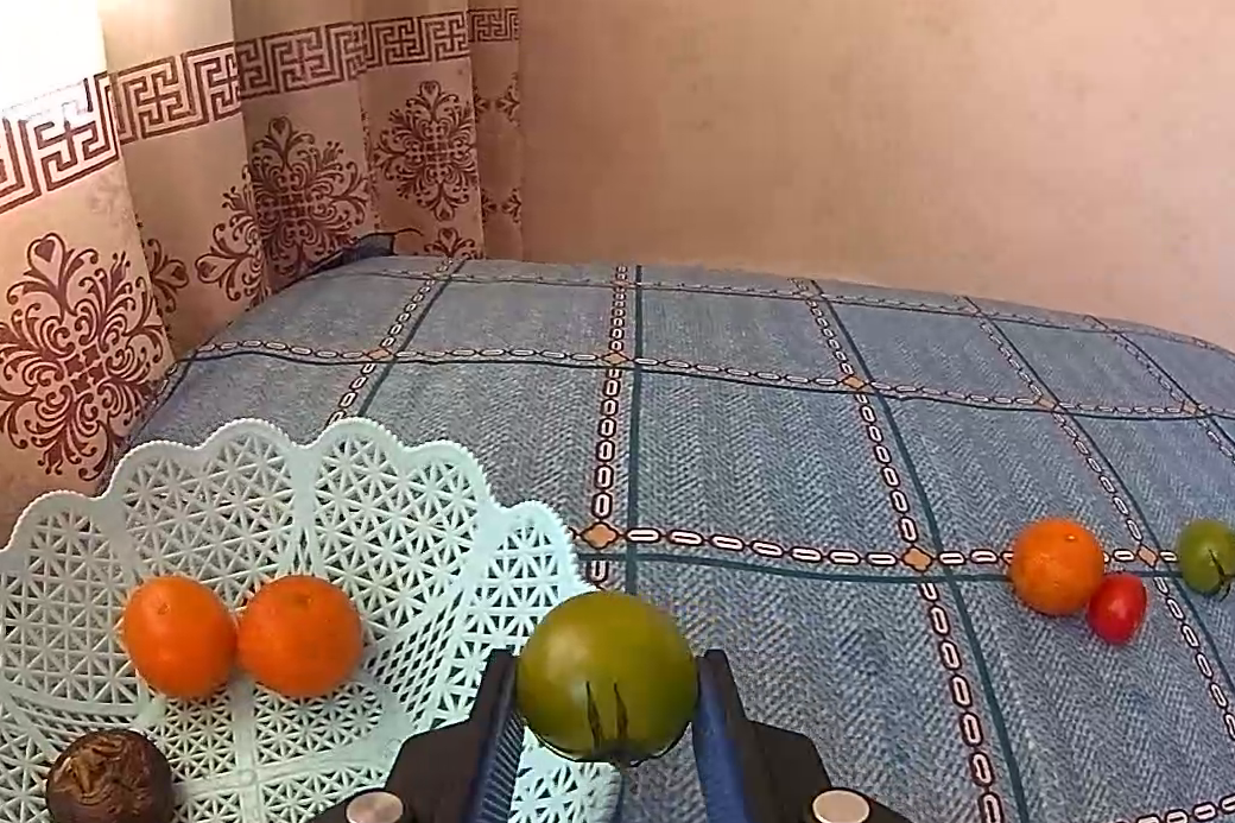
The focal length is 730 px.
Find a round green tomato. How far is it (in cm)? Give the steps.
Pixel: (608, 688)
Endpoints: (517, 671), (697, 683)
Size in the image = sqrt((697 - 517)^2 + (683 - 671)^2) = 180 px
True size ≈ 2.7 cm
Distance = focal length * true size / size in the image = 730 * 2.7 / 180 = 11.0 cm
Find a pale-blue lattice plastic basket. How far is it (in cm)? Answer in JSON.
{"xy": [18, 569], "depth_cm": 18.6}
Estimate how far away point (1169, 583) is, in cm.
25.5
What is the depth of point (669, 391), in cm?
34.7
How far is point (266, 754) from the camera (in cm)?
19.1
